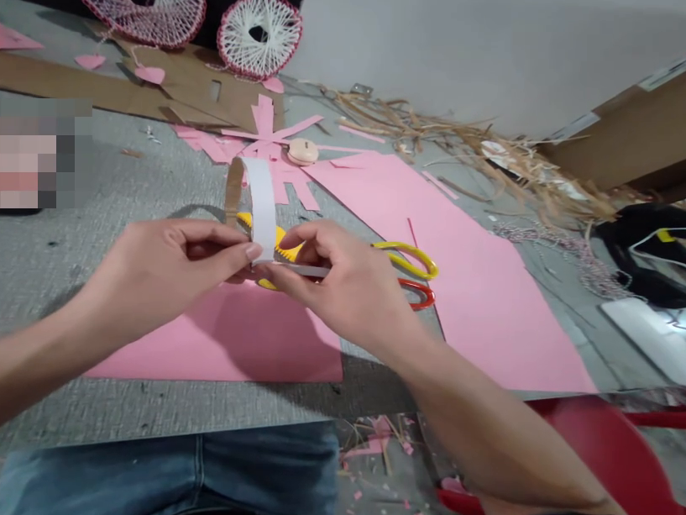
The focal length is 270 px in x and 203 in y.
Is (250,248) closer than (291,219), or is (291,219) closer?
(250,248)

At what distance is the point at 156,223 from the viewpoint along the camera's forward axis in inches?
5.35

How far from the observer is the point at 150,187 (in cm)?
26.5

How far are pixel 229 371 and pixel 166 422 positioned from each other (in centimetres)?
6.0

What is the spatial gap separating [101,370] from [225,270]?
151mm

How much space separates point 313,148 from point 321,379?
1.341 ft

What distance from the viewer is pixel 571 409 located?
0.970 meters

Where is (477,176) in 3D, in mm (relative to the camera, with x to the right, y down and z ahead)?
(291, -244, 684)

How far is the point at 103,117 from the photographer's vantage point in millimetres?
285

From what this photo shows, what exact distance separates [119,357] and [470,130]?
101.4 cm

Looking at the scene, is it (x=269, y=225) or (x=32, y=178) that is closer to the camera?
(x=269, y=225)

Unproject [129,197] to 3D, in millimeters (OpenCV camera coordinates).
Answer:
(-234, -90, 246)

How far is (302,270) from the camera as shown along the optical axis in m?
0.202

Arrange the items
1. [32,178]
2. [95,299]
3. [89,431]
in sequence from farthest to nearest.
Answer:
[32,178] → [89,431] → [95,299]

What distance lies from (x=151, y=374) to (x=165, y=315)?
0.111 m

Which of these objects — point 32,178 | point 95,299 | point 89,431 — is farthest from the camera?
point 32,178

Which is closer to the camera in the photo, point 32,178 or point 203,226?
point 203,226

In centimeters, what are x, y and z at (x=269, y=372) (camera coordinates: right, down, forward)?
(-6.5, 13.4, 22.8)

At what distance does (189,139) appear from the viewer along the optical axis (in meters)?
0.336

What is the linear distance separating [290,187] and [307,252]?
21.2cm

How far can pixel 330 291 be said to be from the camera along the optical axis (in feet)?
0.593

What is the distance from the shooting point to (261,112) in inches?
17.46

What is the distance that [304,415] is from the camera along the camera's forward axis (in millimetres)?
224
